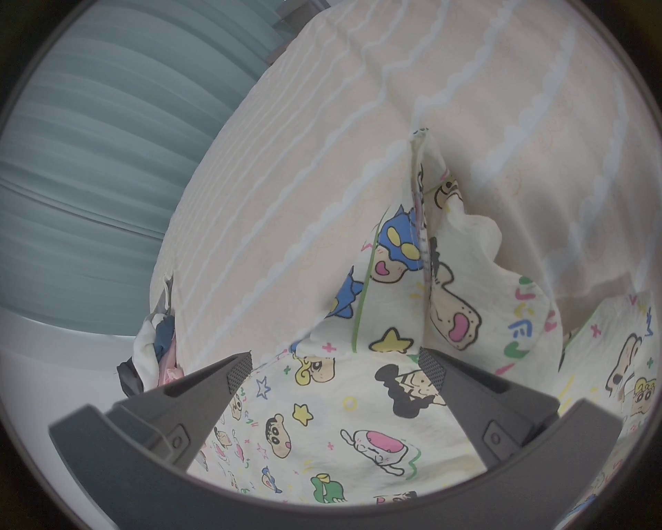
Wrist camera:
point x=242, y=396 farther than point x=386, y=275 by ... 2 inches
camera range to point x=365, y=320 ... 4 inches
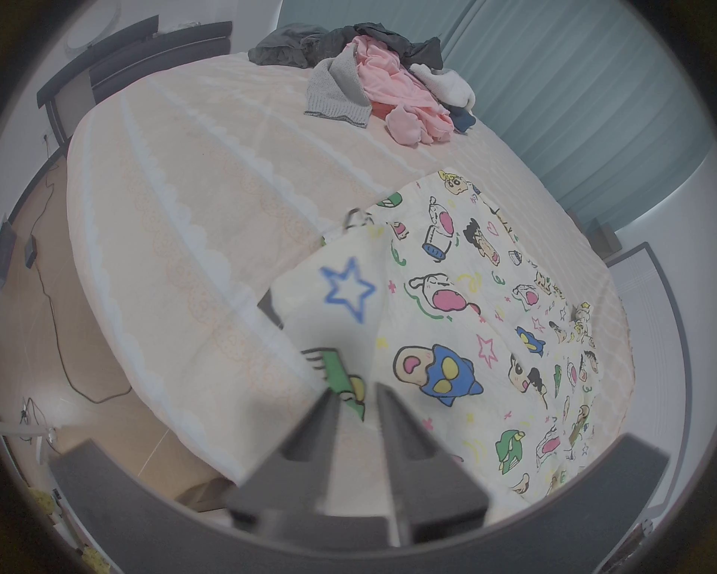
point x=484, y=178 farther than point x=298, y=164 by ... 6 inches
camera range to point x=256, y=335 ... 4 inches
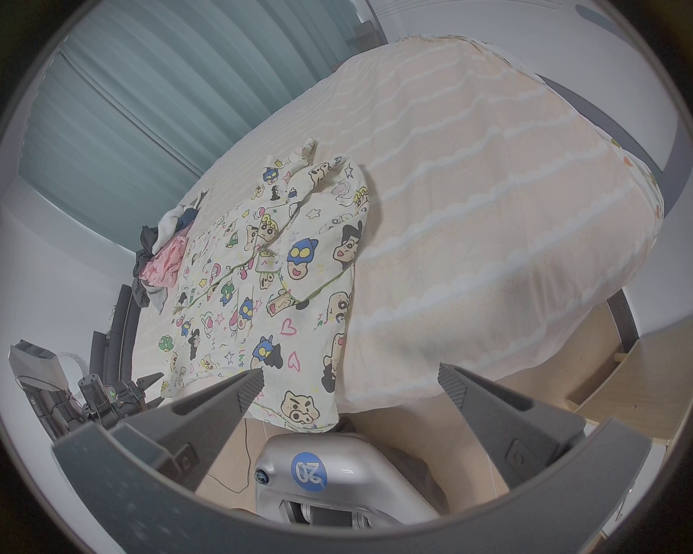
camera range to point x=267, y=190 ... 15 inches
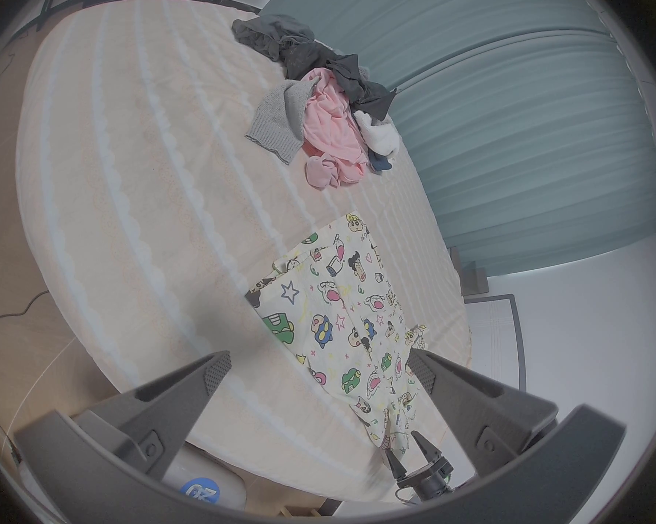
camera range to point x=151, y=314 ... 5 inches
